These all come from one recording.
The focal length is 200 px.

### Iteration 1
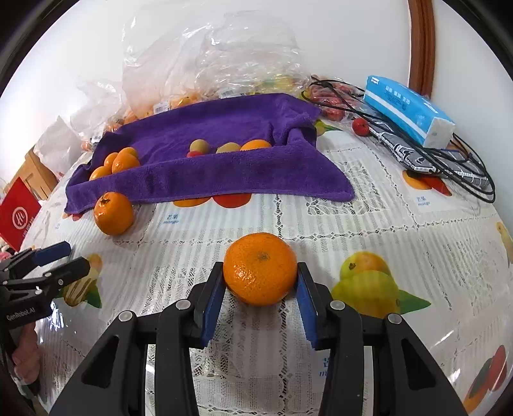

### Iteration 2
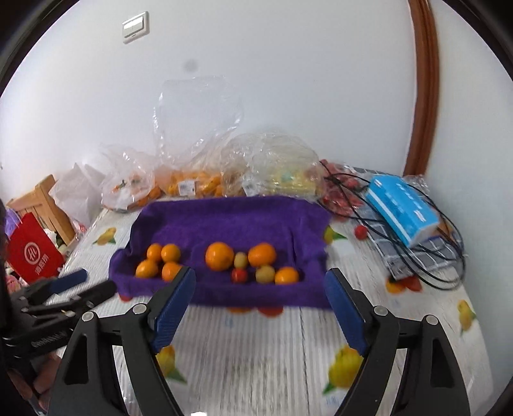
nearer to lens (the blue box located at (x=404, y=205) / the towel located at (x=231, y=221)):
The blue box
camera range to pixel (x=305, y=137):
49.1cm
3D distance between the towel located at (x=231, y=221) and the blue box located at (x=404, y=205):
33.7cm
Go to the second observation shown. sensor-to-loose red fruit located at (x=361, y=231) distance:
32.8cm
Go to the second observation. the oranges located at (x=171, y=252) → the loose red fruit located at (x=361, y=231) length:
33.4cm
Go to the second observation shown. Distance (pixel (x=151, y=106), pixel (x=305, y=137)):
44.3cm
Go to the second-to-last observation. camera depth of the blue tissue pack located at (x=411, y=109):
18.7cm
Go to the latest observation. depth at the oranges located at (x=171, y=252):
29.9cm
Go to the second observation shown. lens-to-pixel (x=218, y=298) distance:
24.5cm
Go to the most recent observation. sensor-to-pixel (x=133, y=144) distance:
50.2cm
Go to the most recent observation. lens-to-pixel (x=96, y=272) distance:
29.4cm
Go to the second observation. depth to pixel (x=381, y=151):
49.0cm
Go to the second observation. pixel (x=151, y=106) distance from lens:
43.2cm
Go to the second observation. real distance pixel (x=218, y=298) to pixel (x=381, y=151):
57.7cm
